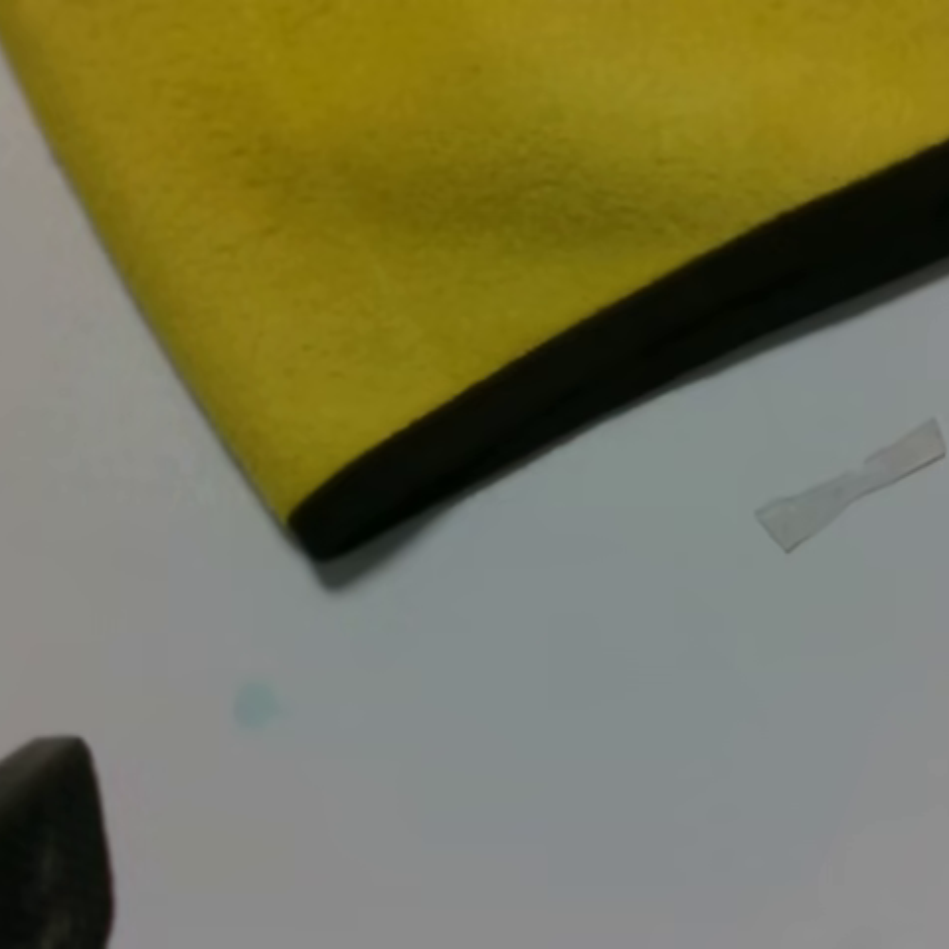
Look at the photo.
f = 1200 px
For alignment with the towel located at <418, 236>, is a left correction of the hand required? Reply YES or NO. YES
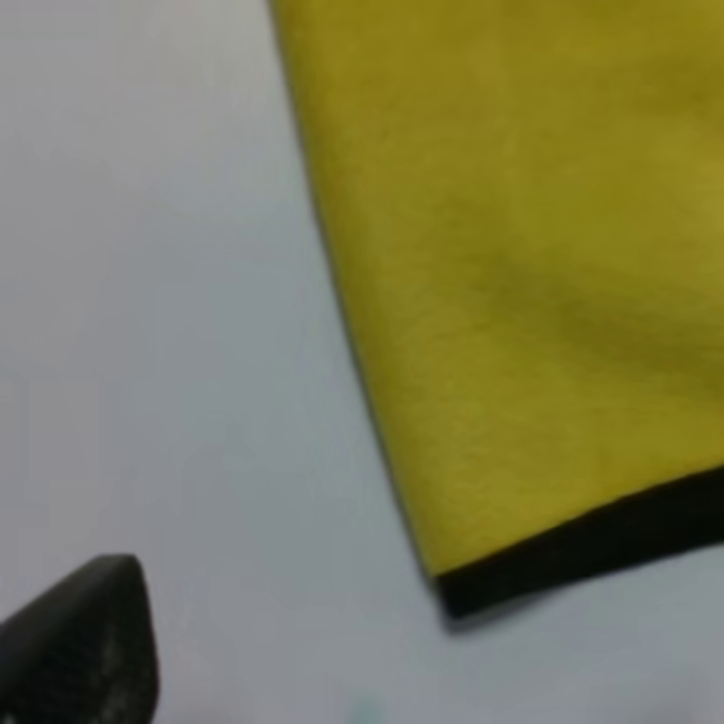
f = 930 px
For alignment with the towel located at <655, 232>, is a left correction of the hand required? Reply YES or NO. NO
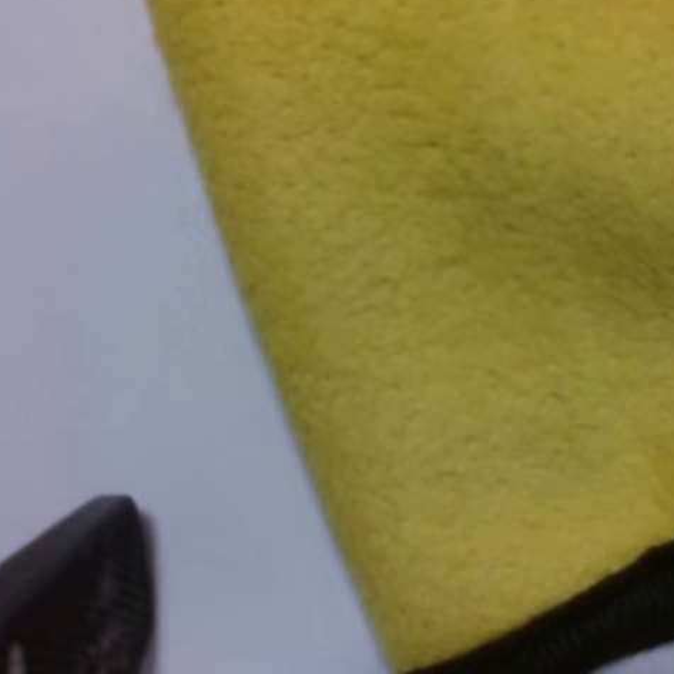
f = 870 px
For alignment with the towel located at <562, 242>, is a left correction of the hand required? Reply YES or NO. NO
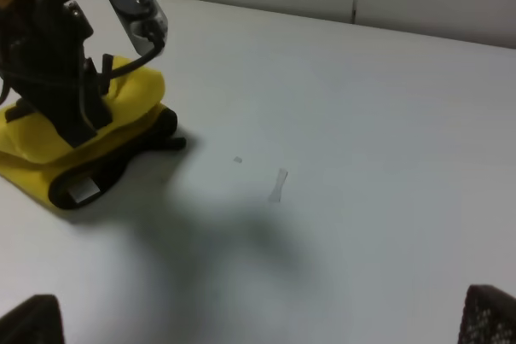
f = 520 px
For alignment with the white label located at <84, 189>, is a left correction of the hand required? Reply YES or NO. YES
